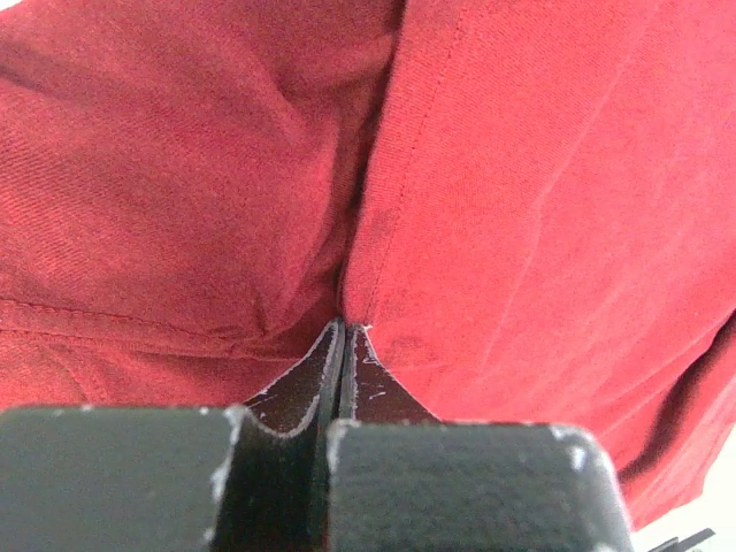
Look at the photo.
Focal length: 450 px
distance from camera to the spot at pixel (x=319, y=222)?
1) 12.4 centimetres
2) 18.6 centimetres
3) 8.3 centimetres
1) 12.4 centimetres

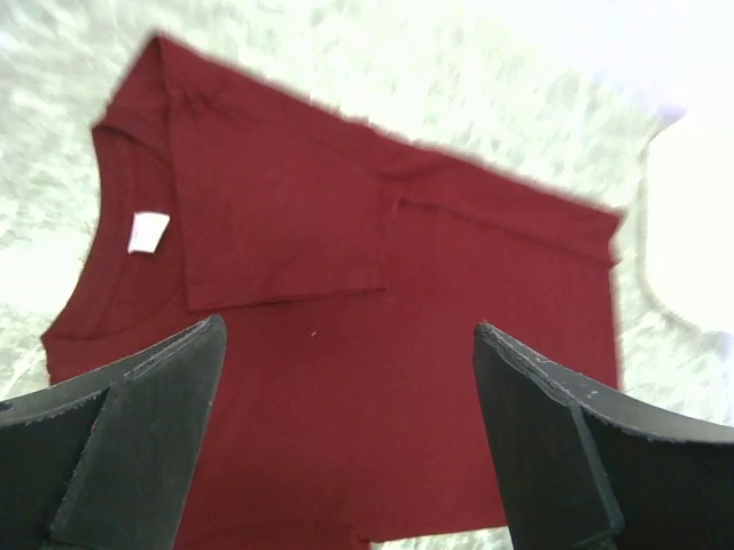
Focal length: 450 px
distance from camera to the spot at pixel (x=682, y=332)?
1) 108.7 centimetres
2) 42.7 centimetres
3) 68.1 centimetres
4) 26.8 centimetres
3) 68.1 centimetres

